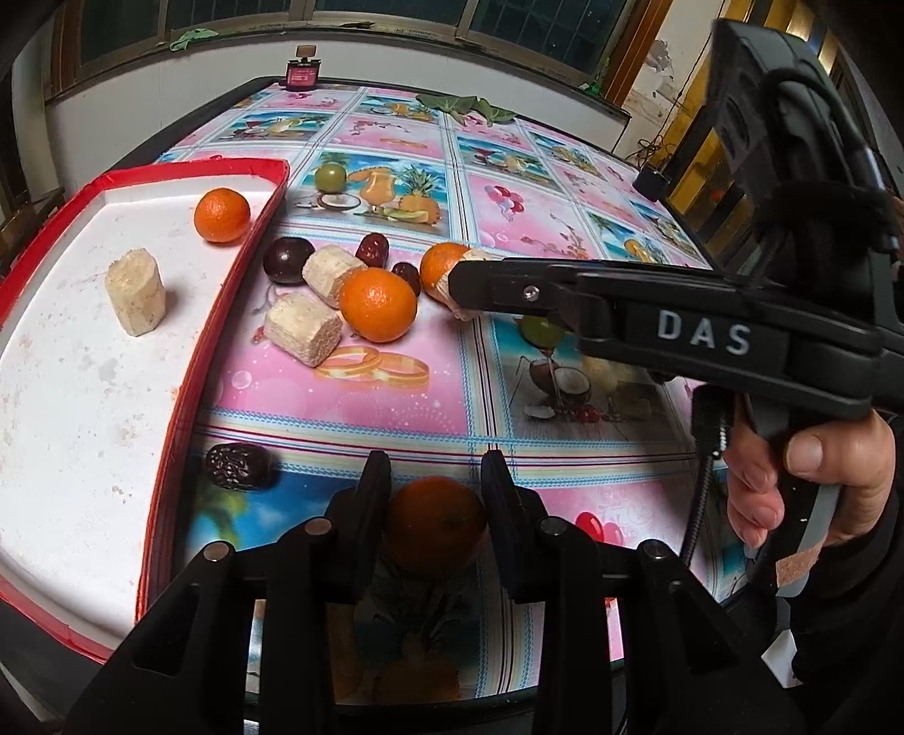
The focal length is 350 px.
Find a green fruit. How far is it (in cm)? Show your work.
Location: (544, 335)
Edge pixels: (521, 321), (559, 344)
Span in pixels = √((559 − 521)² + (344 − 321)²) = 44 px
Actual span ≈ 2.6 cm
Distance from the camera = focal length × actual span ÷ span in pixels = 350 × 2.6 ÷ 44 = 20.7 cm
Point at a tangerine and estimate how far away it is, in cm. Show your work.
Location: (378, 302)
Edge pixels: (350, 276), (406, 332)
Span in pixels = √((406 − 350)² + (332 − 276)²) = 79 px
Actual span ≈ 3.7 cm
Distance from the camera = focal length × actual span ÷ span in pixels = 350 × 3.7 ÷ 79 = 16.4 cm
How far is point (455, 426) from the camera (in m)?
0.155
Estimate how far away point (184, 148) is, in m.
0.254
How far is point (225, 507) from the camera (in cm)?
10.9
